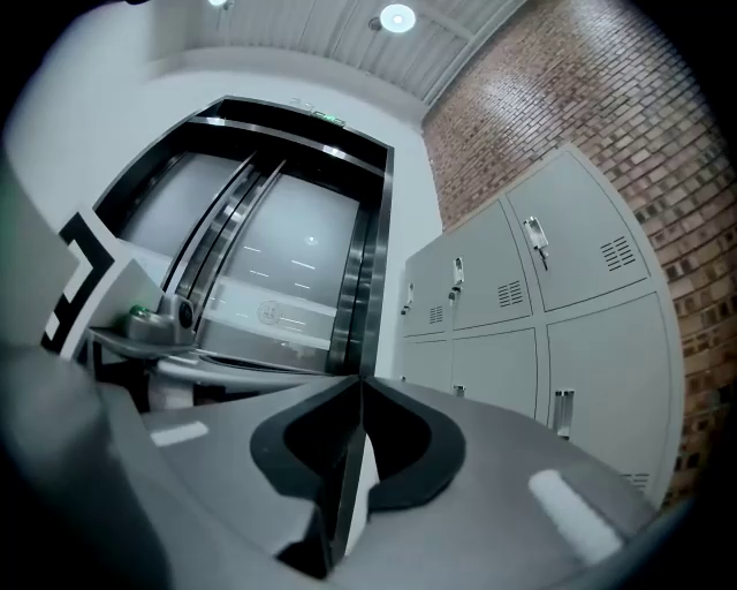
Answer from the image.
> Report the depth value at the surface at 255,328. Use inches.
I'd estimate 31.0 in.
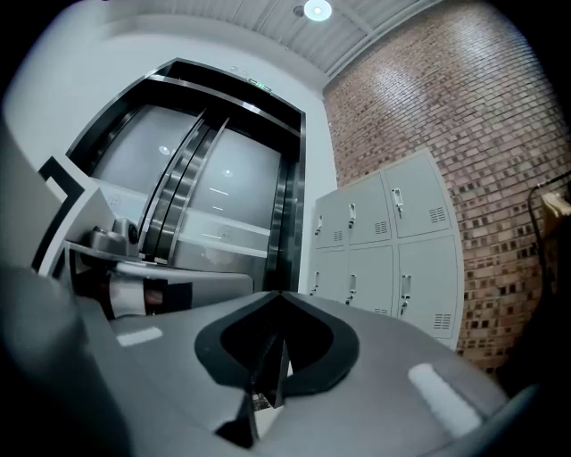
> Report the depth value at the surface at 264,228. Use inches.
I'd estimate 44.9 in.
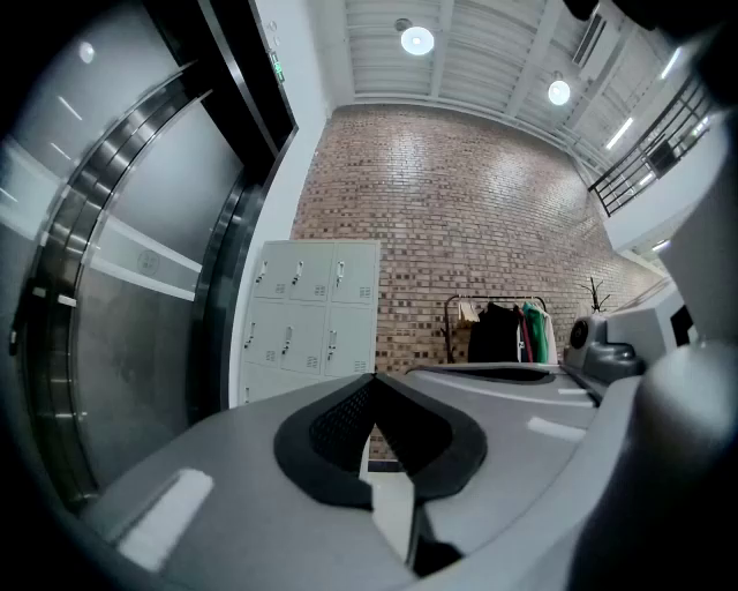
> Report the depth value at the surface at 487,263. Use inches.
I'd estimate 60.2 in.
